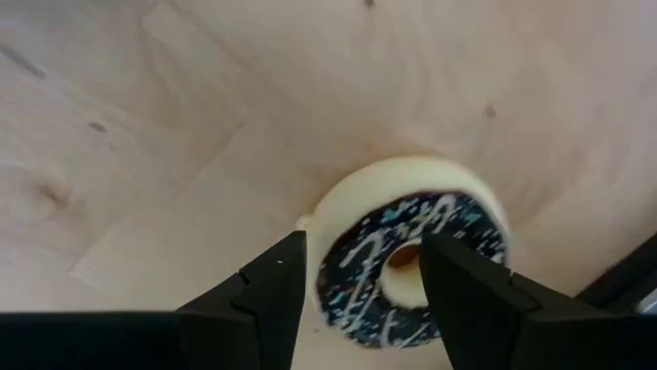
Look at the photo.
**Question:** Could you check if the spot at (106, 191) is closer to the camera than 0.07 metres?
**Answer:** no

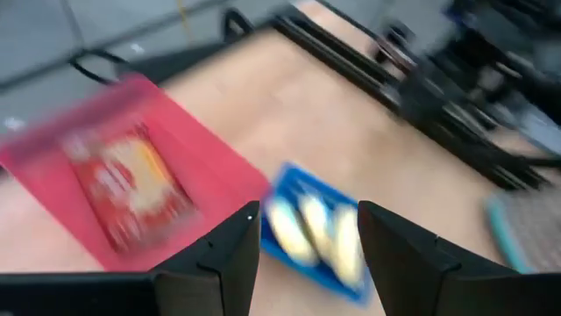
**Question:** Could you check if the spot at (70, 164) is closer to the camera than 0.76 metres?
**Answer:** yes

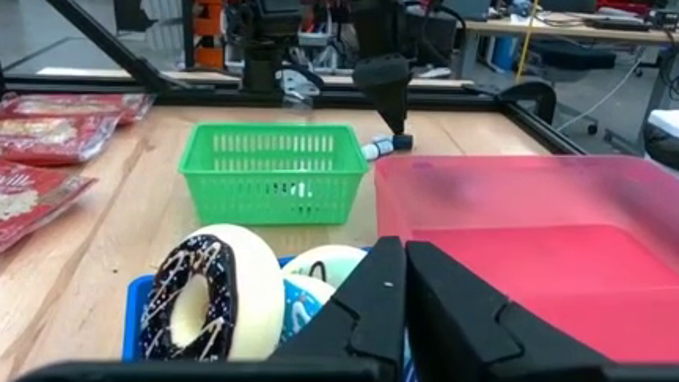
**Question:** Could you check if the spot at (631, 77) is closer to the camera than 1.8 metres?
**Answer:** no

